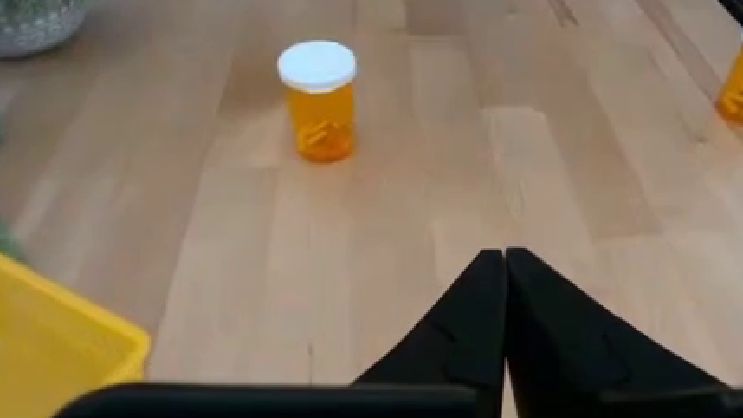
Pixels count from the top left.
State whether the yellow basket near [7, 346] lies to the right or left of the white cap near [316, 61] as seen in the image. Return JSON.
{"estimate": "left"}
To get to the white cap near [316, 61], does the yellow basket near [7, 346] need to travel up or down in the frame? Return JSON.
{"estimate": "up"}
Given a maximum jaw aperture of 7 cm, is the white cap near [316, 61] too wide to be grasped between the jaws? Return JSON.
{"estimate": false}
